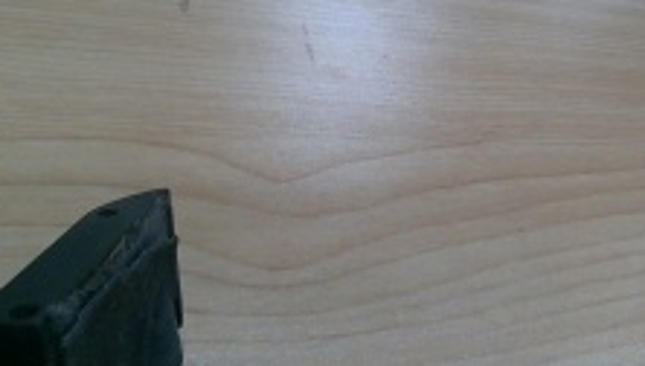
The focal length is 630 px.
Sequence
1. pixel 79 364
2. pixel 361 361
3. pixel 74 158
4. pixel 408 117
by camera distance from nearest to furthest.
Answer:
1. pixel 79 364
2. pixel 361 361
3. pixel 74 158
4. pixel 408 117

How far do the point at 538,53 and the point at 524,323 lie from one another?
0.348ft

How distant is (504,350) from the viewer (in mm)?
128

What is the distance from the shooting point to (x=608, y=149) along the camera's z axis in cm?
17.9

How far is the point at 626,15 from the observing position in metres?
0.235

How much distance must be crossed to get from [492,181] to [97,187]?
0.310 ft

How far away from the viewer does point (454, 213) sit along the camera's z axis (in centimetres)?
15.1

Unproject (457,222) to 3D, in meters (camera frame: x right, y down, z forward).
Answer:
(0.033, 0.009, 0.149)

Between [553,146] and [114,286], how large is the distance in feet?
0.447

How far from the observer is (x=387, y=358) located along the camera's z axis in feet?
0.400

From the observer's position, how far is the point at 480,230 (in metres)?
0.149

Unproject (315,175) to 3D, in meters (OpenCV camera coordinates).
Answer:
(-0.001, -0.002, 0.151)

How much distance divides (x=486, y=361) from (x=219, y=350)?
54 millimetres

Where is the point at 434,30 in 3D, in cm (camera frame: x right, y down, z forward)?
(3.6, -4.9, 20.3)

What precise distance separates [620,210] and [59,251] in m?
0.140

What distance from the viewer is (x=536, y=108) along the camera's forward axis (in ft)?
0.606

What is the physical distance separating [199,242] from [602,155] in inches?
4.57

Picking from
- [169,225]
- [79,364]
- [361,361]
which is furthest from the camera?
[361,361]

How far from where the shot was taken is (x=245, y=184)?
14.6 cm

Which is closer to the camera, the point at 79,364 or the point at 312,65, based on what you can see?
the point at 79,364

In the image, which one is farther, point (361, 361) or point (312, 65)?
point (312, 65)

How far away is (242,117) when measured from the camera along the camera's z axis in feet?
0.525

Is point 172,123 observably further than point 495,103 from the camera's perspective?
No
